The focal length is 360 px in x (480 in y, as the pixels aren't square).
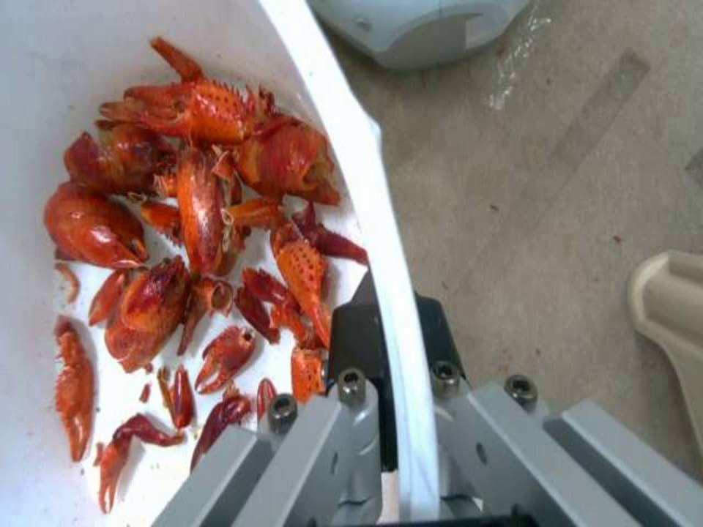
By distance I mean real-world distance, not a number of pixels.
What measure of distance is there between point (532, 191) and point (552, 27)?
9.04 inches

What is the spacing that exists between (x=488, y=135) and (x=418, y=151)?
0.454 feet

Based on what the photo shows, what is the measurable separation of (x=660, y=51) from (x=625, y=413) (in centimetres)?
50.7

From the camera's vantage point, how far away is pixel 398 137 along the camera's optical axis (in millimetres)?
759

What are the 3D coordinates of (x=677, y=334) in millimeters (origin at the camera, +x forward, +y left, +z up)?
(602, -550, -92)

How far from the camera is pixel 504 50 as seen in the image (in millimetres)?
690

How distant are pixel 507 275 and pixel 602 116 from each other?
0.277 metres

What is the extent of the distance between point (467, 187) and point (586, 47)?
27.8 cm

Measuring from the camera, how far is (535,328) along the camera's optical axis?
0.720 metres

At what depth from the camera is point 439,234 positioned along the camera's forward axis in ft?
2.476

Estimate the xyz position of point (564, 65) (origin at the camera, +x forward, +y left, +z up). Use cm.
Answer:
(66.8, -39.9, 27.7)

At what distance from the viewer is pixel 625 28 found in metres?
0.639

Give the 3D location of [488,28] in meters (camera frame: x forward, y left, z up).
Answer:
(0.585, -0.223, 0.289)

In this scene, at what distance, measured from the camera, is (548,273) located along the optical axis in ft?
2.320

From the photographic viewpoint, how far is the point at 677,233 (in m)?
0.651

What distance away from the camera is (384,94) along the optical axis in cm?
75.8

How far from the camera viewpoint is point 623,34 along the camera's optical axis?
64.0cm

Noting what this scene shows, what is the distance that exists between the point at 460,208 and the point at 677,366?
0.416 m
